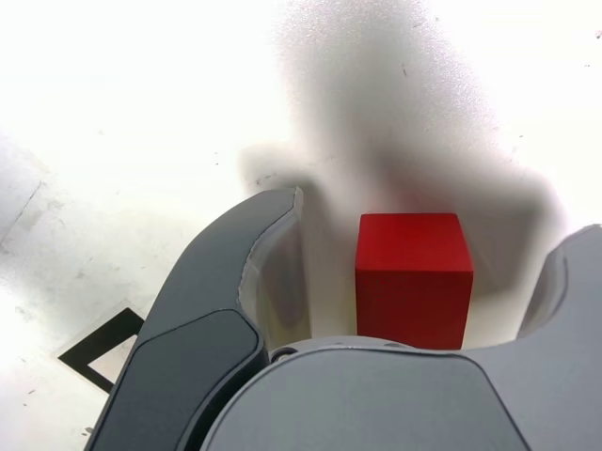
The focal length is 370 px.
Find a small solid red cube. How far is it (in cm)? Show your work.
Pixel: (412, 257)
Opposite edges: (356, 281), (472, 281)
Size in pixels = 472 − 356 = 116 px
Real size ≈ 3.9 cm
Depth = focal length × real size / size in pixels = 370 × 3.9 / 116 = 12.4 cm
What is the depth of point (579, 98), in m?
0.122
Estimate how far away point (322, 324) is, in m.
0.203
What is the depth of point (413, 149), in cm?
14.2
